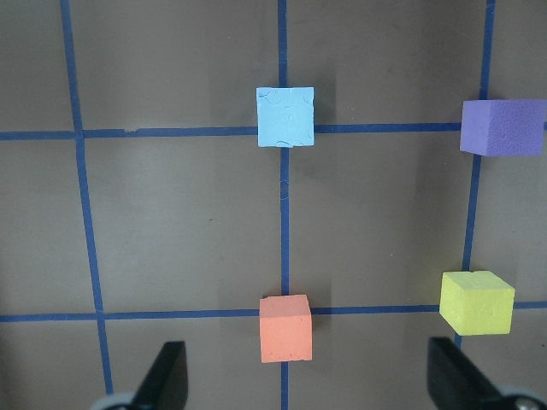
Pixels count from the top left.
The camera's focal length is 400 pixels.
In this image, the depth of the point at (143, 273) is roughly 506 millimeters.
From the viewpoint of this photo, the point at (386, 306) is 526 millimeters away.
In camera coordinates, the point at (136, 276) has a depth of 507 millimeters.
The point at (142, 202) has a depth from the camera of 487 millimeters.
In this image, the depth of the point at (363, 310) is roughly 526 millimeters.
